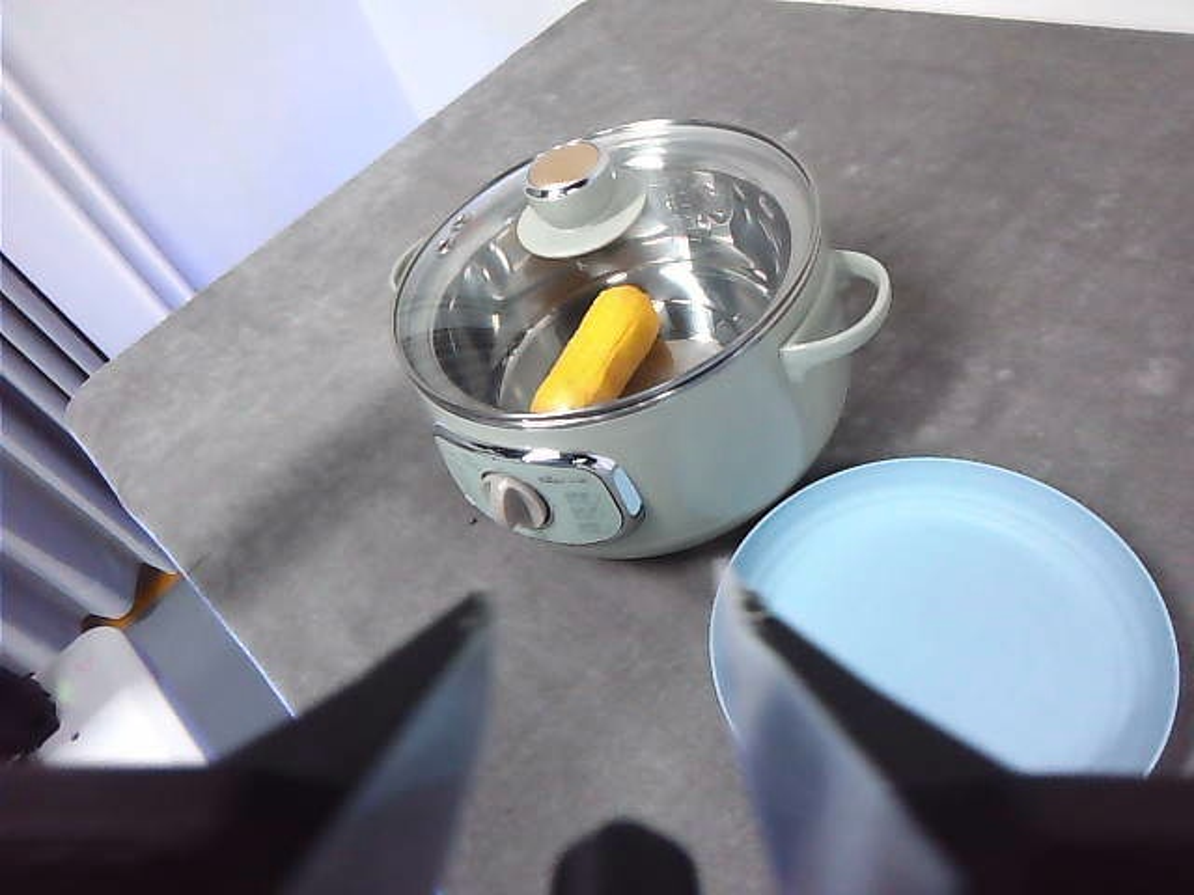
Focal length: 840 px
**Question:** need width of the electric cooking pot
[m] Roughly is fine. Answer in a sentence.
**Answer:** That'd be about 0.24 metres.

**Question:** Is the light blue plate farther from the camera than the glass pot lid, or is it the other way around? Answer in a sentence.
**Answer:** The glass pot lid, it's more distant.

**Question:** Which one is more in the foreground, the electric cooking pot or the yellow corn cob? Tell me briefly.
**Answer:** The electric cooking pot, by the look of it.

